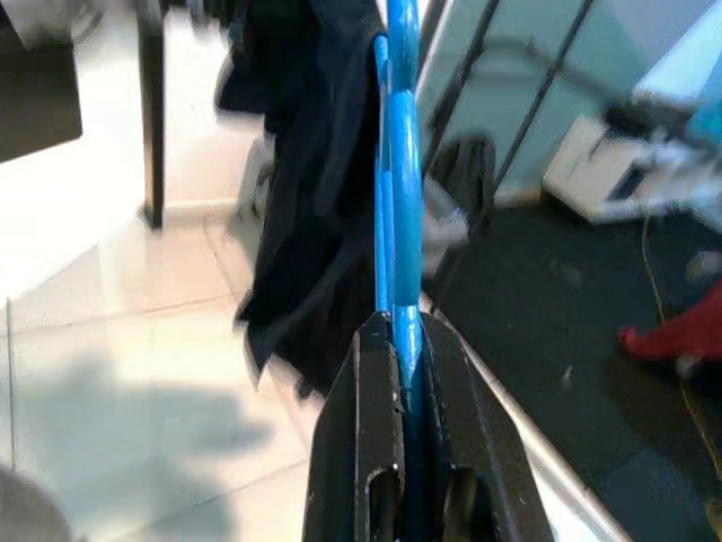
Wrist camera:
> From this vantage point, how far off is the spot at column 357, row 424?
2.7 in.
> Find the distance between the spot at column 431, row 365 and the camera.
3.2 in.
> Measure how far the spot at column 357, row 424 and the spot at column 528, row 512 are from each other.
1.0 in.
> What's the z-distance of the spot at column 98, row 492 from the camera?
36.3 in.
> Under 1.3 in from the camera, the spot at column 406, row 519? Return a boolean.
False
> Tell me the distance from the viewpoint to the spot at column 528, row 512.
2.4 in.
